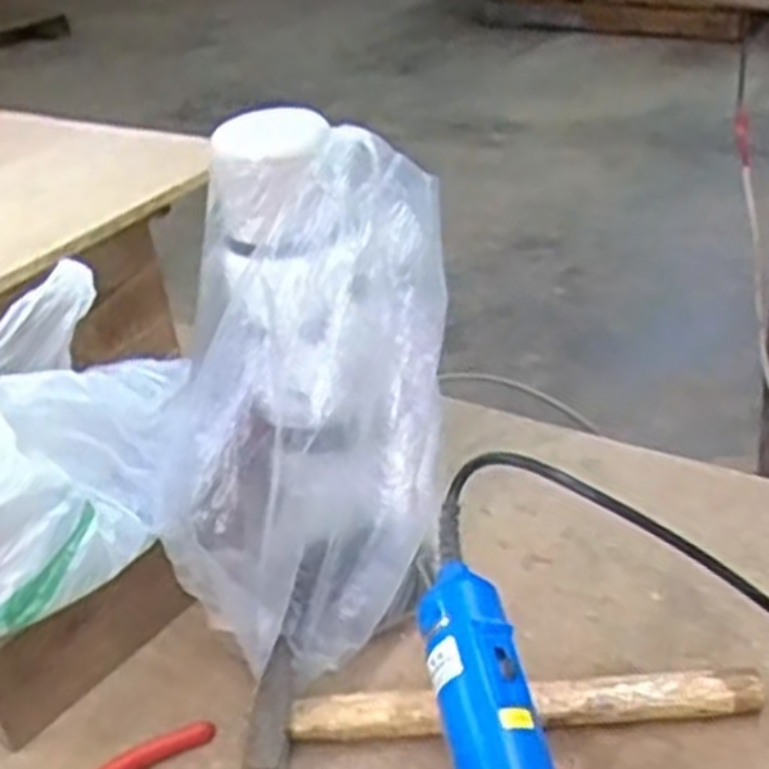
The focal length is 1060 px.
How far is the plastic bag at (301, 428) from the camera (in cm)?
52.1
